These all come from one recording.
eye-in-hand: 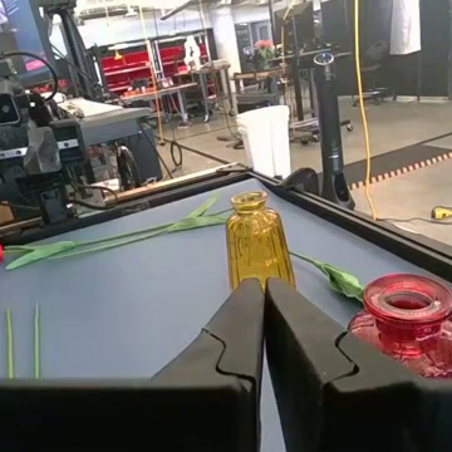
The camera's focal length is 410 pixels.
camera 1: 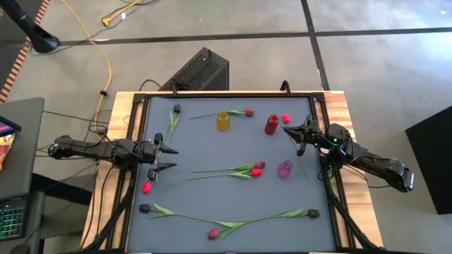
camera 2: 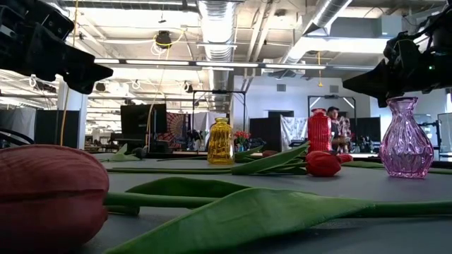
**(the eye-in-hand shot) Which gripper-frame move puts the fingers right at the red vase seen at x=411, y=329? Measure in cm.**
right by 6.6cm, then down by 4.2cm, then forward by 4.7cm

